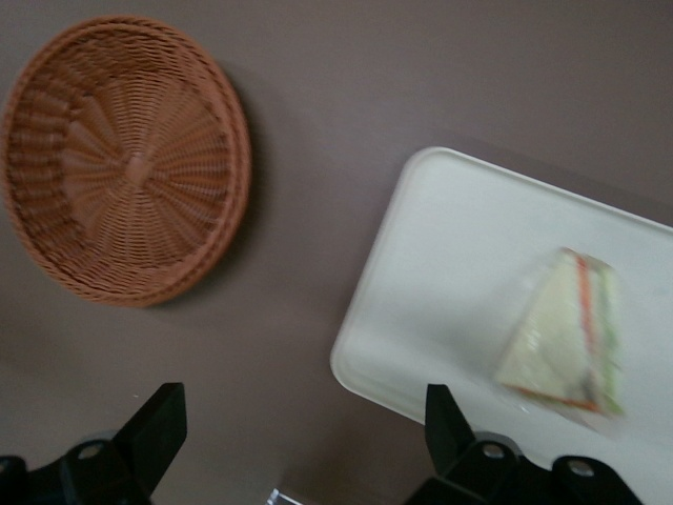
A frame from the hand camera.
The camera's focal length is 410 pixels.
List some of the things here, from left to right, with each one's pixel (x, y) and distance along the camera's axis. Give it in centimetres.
- brown wicker basket: [126, 176]; 45.6 cm
- white plastic tray: [463, 243]; 39.7 cm
- clear plastic object: [562, 355]; 38.9 cm

